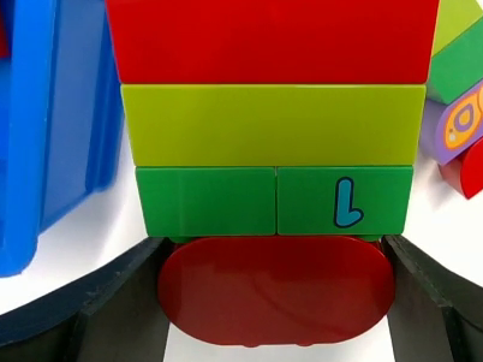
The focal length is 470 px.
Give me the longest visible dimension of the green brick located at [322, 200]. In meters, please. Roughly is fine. 0.03 meters.
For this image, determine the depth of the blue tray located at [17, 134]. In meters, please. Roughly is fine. Close to 0.13 meters.
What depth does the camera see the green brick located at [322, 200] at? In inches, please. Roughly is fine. I'd estimate 4 inches.
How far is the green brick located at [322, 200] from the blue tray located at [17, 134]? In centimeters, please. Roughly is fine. About 9 centimeters apart.
